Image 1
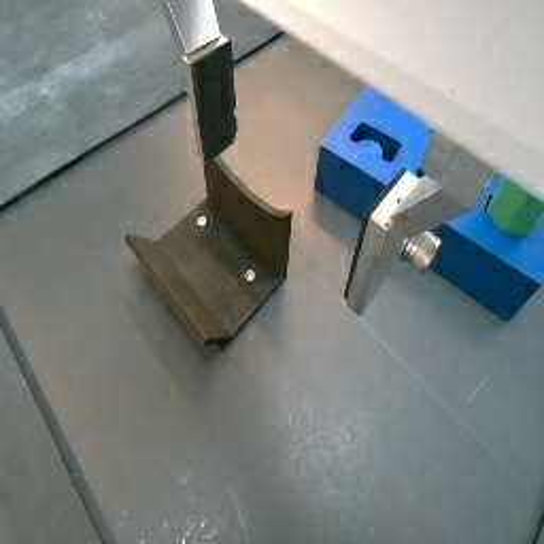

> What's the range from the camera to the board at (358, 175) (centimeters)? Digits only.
35.2
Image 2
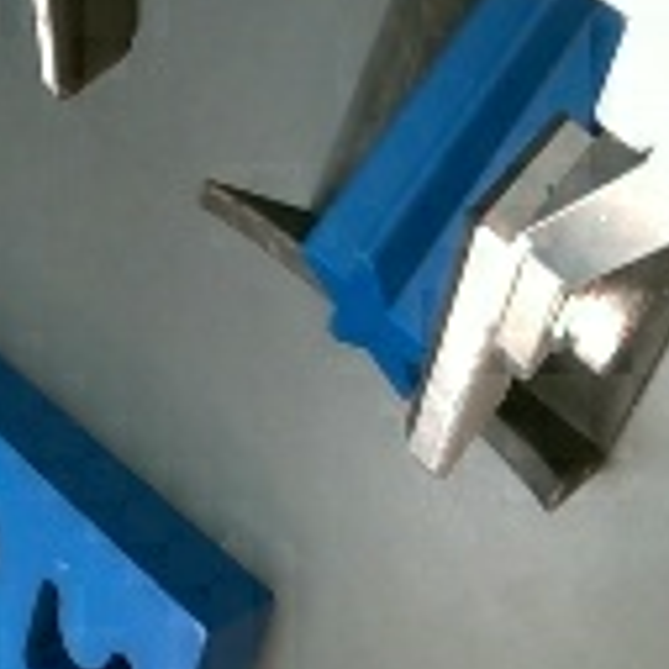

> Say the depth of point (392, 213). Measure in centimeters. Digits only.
20.8
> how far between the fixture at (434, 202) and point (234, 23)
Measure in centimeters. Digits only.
15.2
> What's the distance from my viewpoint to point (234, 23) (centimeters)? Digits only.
33.3
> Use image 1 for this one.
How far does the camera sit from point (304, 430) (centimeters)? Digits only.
27.7
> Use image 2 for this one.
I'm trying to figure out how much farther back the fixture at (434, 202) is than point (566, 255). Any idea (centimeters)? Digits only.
11.0
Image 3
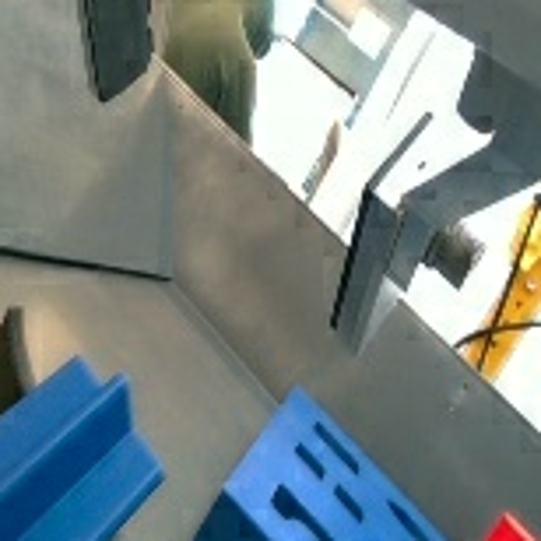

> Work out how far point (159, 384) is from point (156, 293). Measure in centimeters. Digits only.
15.4
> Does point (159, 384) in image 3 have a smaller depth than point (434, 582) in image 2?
nope
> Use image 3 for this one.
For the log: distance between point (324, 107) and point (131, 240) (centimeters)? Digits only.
229.4
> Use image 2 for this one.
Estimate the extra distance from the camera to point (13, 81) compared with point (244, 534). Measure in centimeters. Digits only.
5.6
